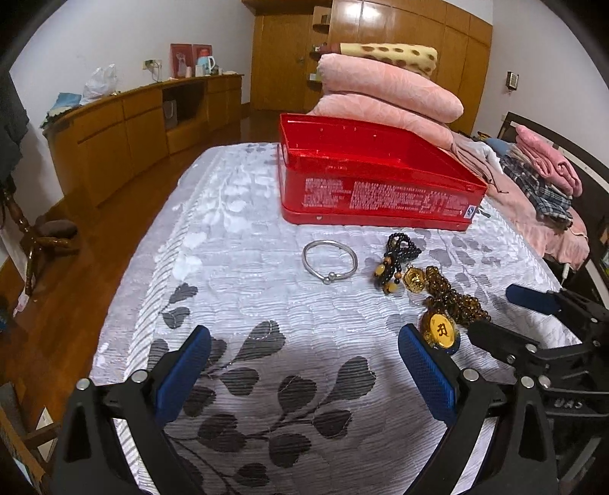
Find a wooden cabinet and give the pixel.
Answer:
(133, 130)

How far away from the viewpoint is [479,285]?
0.615ft

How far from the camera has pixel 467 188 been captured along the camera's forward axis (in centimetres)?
20.8

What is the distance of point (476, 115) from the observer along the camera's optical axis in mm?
2222

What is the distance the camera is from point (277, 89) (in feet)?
10.00

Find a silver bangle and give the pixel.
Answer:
[330, 262]

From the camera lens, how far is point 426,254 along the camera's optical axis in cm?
21.3

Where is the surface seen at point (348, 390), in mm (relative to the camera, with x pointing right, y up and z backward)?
(24, -74, -116)

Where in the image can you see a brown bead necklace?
(457, 301)

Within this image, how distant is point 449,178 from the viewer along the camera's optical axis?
0.20m

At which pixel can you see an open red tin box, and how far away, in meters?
(377, 179), 0.196 meters

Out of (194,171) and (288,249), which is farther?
(194,171)

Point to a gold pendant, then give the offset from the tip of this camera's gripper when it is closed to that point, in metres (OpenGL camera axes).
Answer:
[414, 281], offset (0.090, 0.017, -0.047)

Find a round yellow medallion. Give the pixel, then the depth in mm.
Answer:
[441, 331], 140 mm

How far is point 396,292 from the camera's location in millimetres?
173

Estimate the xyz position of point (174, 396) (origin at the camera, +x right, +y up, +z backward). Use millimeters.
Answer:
(-47, -49, -64)

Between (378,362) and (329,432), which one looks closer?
(329,432)

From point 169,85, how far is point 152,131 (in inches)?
15.36

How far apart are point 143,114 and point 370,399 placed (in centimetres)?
178.3

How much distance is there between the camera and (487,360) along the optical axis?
0.13 meters

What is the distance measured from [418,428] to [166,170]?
5.847 ft

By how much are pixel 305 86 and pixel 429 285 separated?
3867mm

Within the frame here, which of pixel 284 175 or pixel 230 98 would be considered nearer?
pixel 284 175
